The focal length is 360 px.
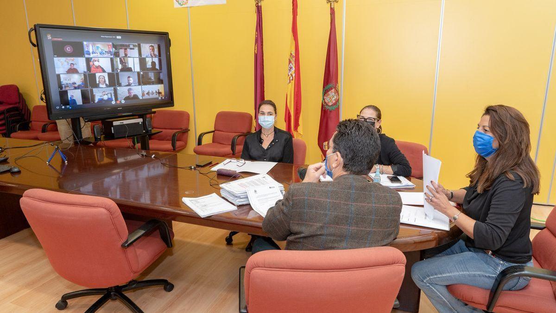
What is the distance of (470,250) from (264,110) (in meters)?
1.87

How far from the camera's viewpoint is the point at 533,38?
11.7ft

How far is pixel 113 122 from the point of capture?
371 centimetres

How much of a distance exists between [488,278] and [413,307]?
2.26ft

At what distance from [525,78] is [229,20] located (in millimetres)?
3508

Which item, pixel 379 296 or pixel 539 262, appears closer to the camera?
pixel 379 296

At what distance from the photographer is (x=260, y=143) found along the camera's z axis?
3109mm

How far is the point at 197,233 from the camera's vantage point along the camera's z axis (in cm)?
322

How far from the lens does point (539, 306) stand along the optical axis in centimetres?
151

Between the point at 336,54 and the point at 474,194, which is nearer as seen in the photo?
the point at 474,194

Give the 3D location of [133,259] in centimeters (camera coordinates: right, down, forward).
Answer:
(-75, 53, 185)

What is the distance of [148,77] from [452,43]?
333cm

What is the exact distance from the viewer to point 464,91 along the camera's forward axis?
390 centimetres

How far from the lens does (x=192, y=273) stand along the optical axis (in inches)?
102

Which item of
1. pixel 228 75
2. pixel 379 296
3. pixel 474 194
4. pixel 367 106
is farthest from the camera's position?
pixel 228 75

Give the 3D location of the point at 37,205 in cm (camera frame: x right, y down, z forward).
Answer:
(-111, 22, 165)

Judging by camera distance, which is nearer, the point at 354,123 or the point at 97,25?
the point at 354,123

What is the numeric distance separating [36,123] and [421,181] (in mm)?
6026

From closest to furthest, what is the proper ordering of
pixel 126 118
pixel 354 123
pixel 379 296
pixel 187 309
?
pixel 379 296 → pixel 354 123 → pixel 187 309 → pixel 126 118

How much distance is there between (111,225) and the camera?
167 cm

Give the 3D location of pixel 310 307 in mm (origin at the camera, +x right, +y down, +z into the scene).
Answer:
(103, 476, 1134)

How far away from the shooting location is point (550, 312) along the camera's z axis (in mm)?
1484

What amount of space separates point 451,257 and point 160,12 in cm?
490
